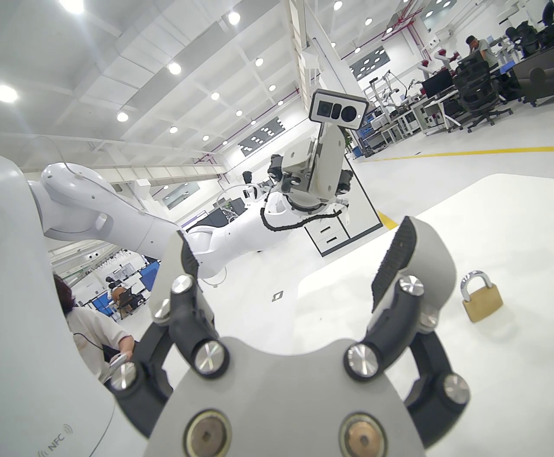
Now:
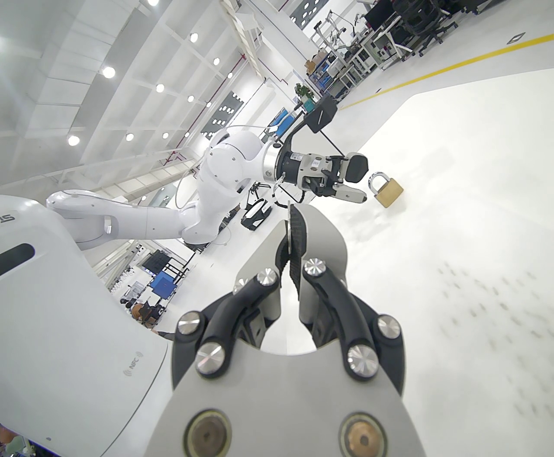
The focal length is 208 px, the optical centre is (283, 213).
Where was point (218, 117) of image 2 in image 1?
[257, 136]
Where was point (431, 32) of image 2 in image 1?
[484, 113]
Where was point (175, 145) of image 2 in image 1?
[211, 149]
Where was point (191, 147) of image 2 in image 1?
[225, 155]
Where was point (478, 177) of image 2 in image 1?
out of view
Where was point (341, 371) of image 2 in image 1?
on the gripper
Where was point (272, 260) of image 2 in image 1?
moved
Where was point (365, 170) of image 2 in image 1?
moved
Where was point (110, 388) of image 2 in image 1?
out of view
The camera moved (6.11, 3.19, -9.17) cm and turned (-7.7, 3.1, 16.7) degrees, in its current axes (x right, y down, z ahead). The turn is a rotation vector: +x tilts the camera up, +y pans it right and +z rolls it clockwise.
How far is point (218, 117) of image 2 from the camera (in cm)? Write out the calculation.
Match in image 1: (257, 136)
Lens distortion: small
Corrected for the turn = (257, 136) rotated by (7.7, -3.1, -16.7) degrees = (217, 115)
Shift in y = 115 - 117 = -2 px, too small to triangulate
Estimated depth: about 589.5 cm
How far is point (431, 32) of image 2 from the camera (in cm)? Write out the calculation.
Match in image 1: (484, 113)
Lens distortion: too large to triangulate
Estimated depth: about 305.7 cm
